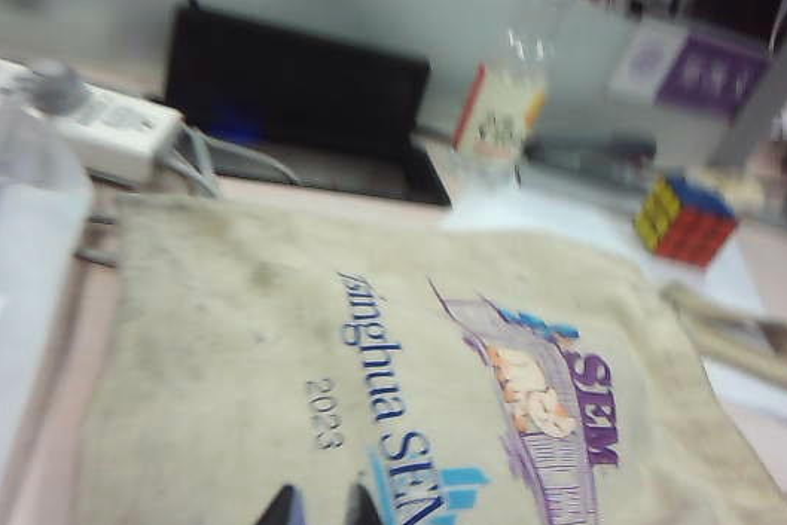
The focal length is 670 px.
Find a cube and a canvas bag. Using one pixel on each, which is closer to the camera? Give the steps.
Cube: pixel (683, 223), depth ≈ 59.6 cm
Canvas bag: pixel (531, 426), depth ≈ 34.4 cm
Comparison: 34.4 < 59.6
Answer: canvas bag
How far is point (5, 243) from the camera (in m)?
0.352
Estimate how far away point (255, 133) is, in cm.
60.3
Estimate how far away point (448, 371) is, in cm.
35.5
